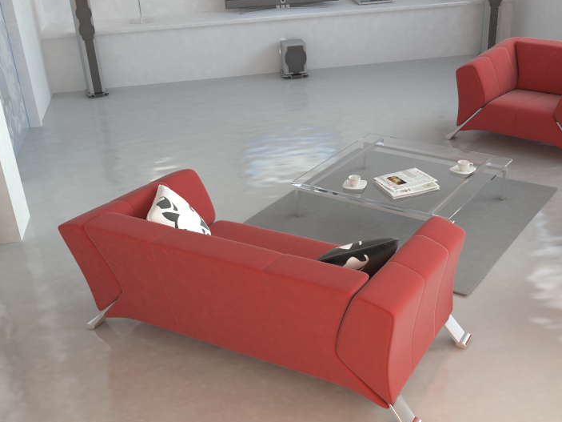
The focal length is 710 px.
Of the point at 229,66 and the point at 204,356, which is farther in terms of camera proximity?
the point at 229,66

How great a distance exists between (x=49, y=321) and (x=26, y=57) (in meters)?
3.73

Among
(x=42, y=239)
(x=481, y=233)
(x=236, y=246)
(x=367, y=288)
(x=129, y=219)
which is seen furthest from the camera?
(x=42, y=239)

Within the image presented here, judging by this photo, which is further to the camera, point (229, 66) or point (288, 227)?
point (229, 66)

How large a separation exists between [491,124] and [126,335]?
11.7 feet

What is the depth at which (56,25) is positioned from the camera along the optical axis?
8360 mm

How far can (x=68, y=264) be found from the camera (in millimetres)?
4598

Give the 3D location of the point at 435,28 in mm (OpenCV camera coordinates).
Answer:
(1862, -2194, 8610)

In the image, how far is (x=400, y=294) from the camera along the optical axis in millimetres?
2784

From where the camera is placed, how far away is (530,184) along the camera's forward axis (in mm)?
5272

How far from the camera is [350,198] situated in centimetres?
460

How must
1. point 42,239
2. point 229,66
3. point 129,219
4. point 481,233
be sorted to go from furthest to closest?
point 229,66 → point 42,239 → point 481,233 → point 129,219

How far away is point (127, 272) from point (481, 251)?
2.23 metres

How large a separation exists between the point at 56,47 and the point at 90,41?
1.74 ft

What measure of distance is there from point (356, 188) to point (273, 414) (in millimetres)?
1875

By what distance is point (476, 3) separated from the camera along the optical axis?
8511mm

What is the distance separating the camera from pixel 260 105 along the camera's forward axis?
740 cm

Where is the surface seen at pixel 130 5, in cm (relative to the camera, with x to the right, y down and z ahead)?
(-176, -240, 853)

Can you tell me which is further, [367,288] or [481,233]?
[481,233]

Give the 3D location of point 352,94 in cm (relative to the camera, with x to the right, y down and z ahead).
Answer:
(76, -124, 759)

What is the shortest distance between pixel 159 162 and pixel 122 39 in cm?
257

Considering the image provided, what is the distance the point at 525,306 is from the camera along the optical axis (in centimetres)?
386

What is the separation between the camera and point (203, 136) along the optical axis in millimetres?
6641
